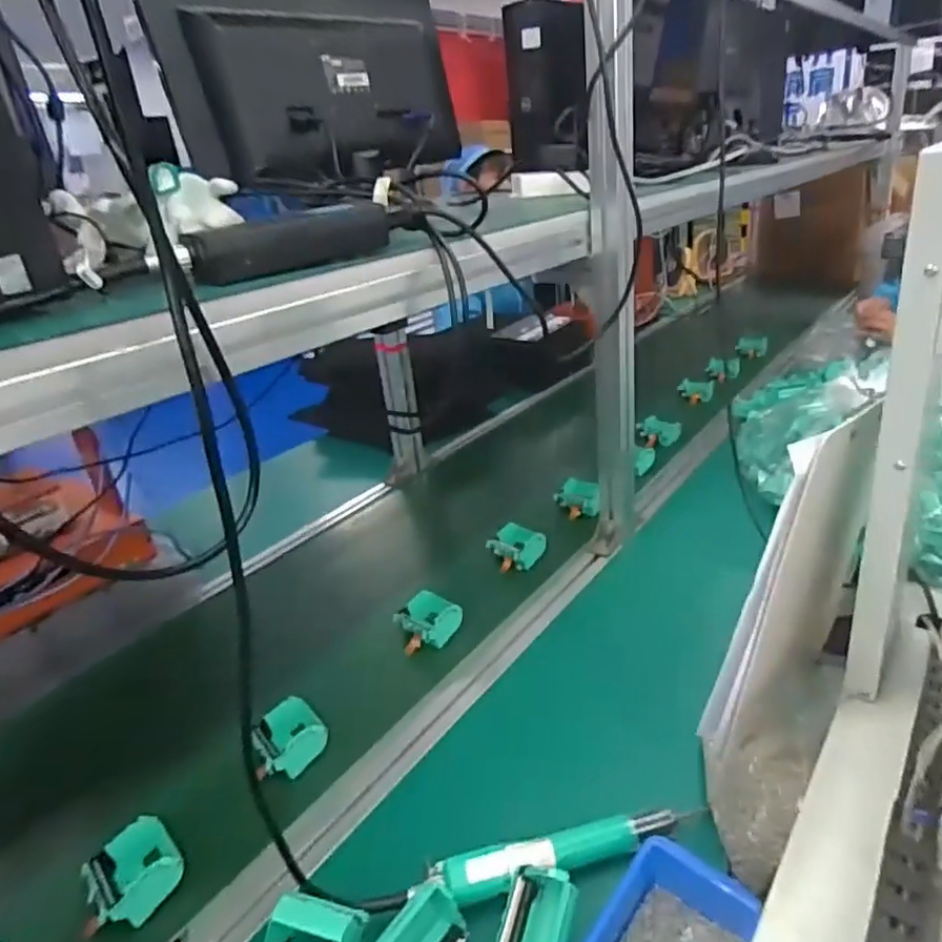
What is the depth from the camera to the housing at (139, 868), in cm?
55.4
